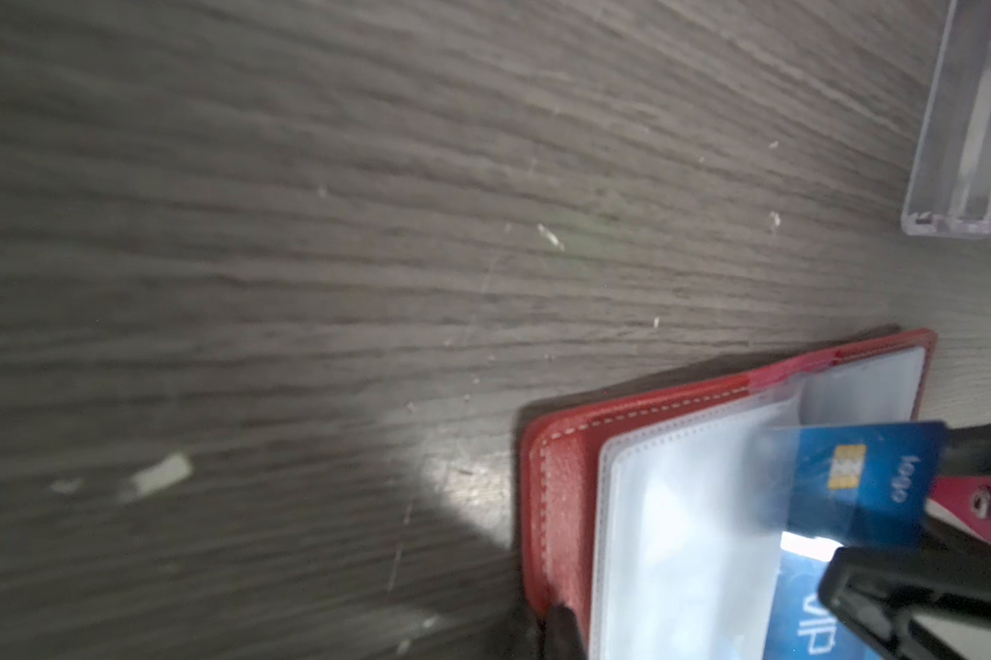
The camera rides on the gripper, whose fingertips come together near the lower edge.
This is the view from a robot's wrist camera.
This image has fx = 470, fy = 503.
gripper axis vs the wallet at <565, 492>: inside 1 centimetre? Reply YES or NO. NO.
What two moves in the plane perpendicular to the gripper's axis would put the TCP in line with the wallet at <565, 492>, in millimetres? 7 millimetres to the right and 28 millimetres up.
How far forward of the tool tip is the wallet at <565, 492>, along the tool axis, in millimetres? 9 millimetres.
